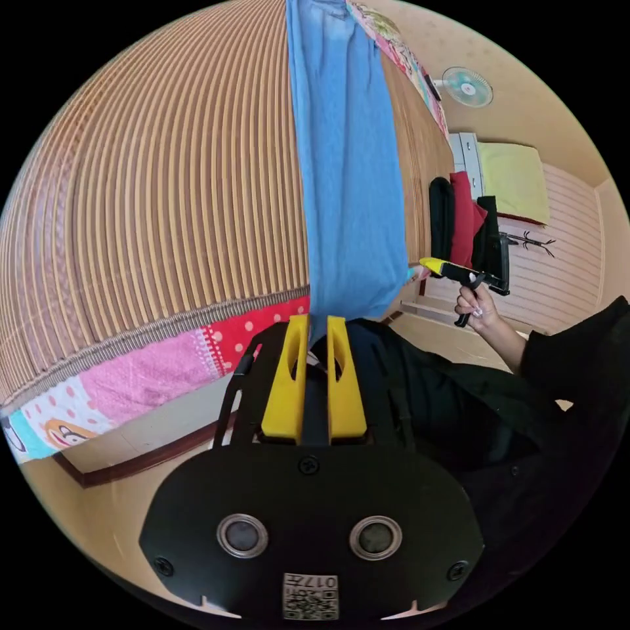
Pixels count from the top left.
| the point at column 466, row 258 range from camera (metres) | 0.472 |
